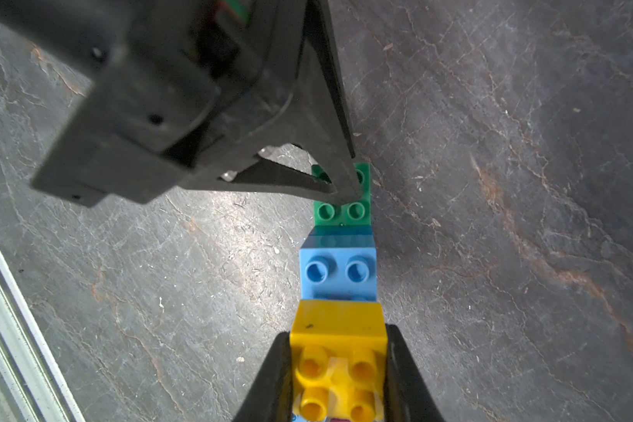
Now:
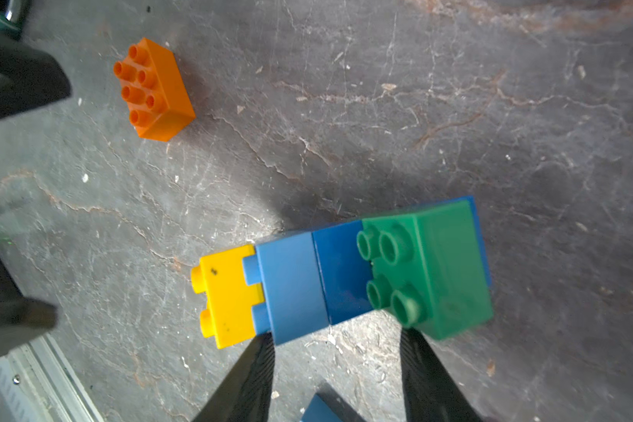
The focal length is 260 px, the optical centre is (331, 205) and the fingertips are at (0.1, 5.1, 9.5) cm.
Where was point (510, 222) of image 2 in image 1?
[449, 338]
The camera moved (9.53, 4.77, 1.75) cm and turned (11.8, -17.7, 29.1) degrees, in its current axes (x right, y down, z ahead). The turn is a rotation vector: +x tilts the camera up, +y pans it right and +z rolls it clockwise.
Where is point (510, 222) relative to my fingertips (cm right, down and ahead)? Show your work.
In image 1: (449, 338)
Lens distortion: small
Without the rotation = (449, 338) rotated by (-11.8, 17.7, -29.1) degrees = (688, 328)
Disparity in x = 688 - 510 = 178 px
Pixels from centre = 688 - 331 = 357 px
Depth = (focal length * move right - pixels from centre * move ahead) / disparity = (260 * 9.53 - 357 * 1.75) / 178 = (2477.8 - 624.75) / 178 = 1853.05 / 178 = 10.4 cm
Right of the camera = (x - centre x) * depth / focal length = (510 - 331) * 10.4 / 260 = 7.2 cm
Down from the camera = (y - centre y) * depth / focal length = (222 - 205) * 10.4 / 260 = 0.7 cm
Offset = (right, down, depth) - fingertips = (7.2, 0.7, 10.4) - (0.1, 5.1, 9.5) = (7.1, -4.4, 0.9) cm
Between the fingers? no
